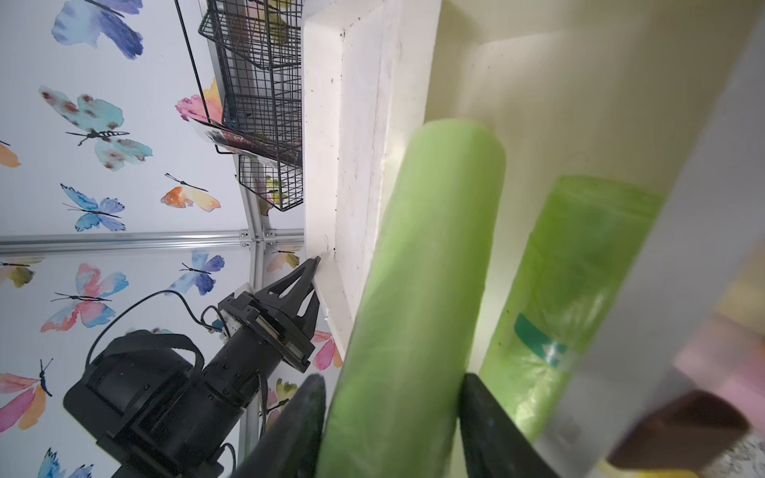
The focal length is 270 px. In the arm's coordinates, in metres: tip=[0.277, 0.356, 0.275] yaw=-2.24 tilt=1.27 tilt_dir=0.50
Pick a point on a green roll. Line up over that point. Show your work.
Green roll: pixel (596, 218)
Spot straight below the gripper: (523, 361)
Gap right in the image ≈ 0.025 m
Gap up in the image ≈ 0.057 m
Image right, in the arm's axes = (cos(yaw), sin(yaw)) = (cos(-2.24), sin(-2.24)) = (-0.620, -0.784)
Image up, in the arm's axes = (-sin(yaw), cos(yaw)) = (0.784, -0.620)
Move = gap right * image right + gap up * image up = 0.025 * (-0.620, -0.784) + 0.057 * (0.784, -0.620) = (0.029, -0.055) m
Target = tip + move = (0.277, 0.356) + (0.029, -0.055) = (0.306, 0.301) m
Length of the move = sqrt(0.029^2 + (-0.055)^2) = 0.062 m
Lined up to begin with (within 0.02 m)? 0.062 >= 0.02, so no
